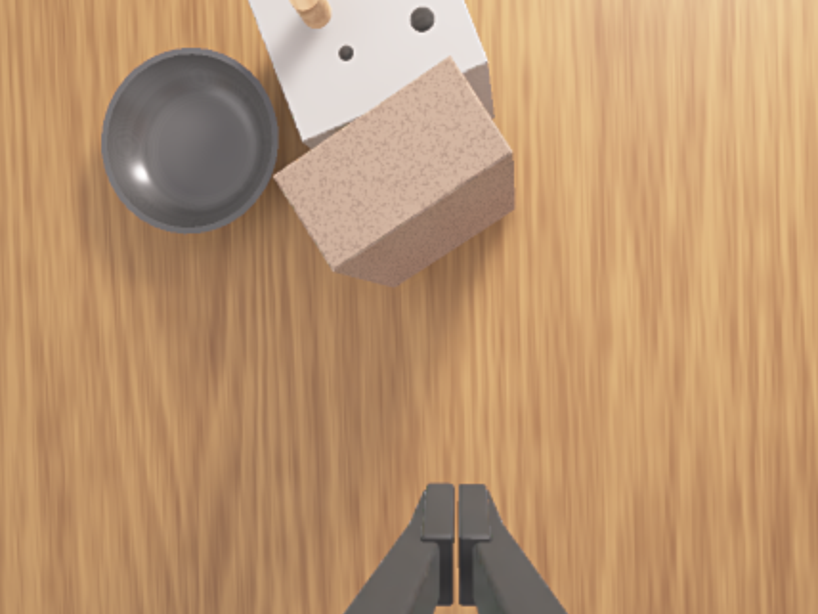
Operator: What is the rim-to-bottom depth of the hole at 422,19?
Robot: 18 millimeters
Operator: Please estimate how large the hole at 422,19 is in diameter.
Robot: 10 millimeters
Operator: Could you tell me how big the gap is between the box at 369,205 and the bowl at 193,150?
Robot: 40 millimeters
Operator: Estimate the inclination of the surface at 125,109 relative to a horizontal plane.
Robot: 53°
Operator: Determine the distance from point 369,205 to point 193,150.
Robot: 168 millimeters
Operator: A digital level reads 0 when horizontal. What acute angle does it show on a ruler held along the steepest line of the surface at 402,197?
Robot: 0°
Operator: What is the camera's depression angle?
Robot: 81°
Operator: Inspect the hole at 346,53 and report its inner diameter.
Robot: 6 millimeters
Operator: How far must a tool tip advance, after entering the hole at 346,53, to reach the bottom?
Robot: 9 millimeters
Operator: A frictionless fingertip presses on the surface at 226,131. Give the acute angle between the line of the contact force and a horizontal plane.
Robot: 90°
